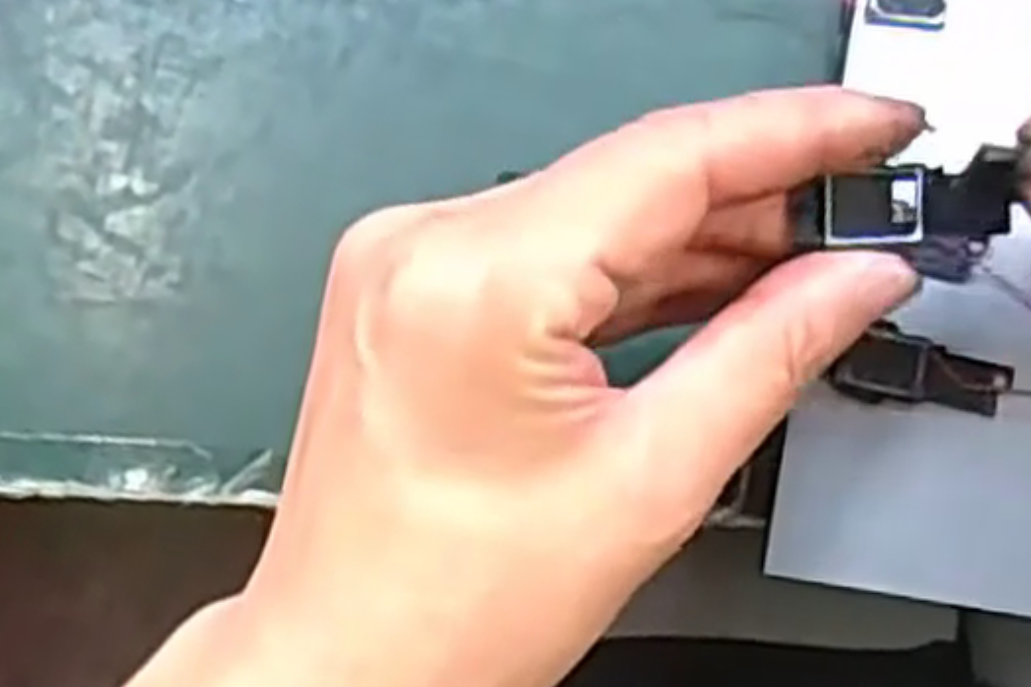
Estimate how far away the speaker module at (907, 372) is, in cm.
29.4
